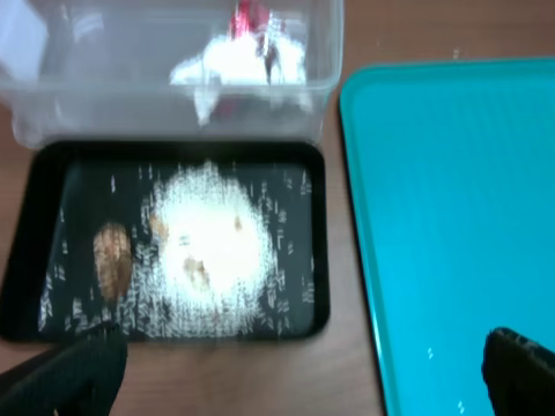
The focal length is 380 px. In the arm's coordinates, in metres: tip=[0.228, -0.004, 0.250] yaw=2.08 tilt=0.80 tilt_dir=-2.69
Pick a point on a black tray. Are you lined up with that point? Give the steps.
Black tray: at (93, 179)
Going straight down, the gripper lands at: (286, 342)
Gap right in the picture ≈ -0.199 m
Gap up in the picture ≈ 0.151 m
Picture right, in the arm's axes = (cos(yaw), sin(yaw)) = (cos(2.08), sin(2.08)) = (-0.487, 0.873)
Picture up, in the arm's axes = (-sin(yaw), cos(yaw)) = (-0.873, -0.487)
Move = gap right · picture right + gap up · picture up = -0.199 · (-0.487, 0.873) + 0.151 · (-0.873, -0.487) = (-0.035, -0.247) m
Target = tip + move = (0.228, -0.004) + (-0.035, -0.247) = (0.193, -0.251) m
Length of the move = √((-0.035)² + (-0.247)²) = 0.249 m
Lined up (within 0.02 m)? 0.249 ≥ 0.02, so no
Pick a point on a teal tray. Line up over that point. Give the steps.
Teal tray: at (509, 242)
Going straight down, the gripper lands at: (286, 342)
Gap right in the picture ≈ 0.223 m
Gap up in the picture ≈ 0.099 m
Picture right, in the arm's axes = (cos(yaw), sin(yaw)) = (cos(2.08), sin(2.08)) = (-0.487, 0.873)
Picture up, in the arm's axes = (-sin(yaw), cos(yaw)) = (-0.873, -0.487)
Move = gap right · picture right + gap up · picture up = 0.223 · (-0.487, 0.873) + 0.099 · (-0.873, -0.487) = (-0.195, 0.146) m
Target = tip + move = (0.228, -0.004) + (-0.195, 0.146) = (0.033, 0.142) m
Length of the move = √((-0.195)² + 0.146²) = 0.244 m
Lined up before moving (within 0.02 m)? 0.244 ≥ 0.02, so no
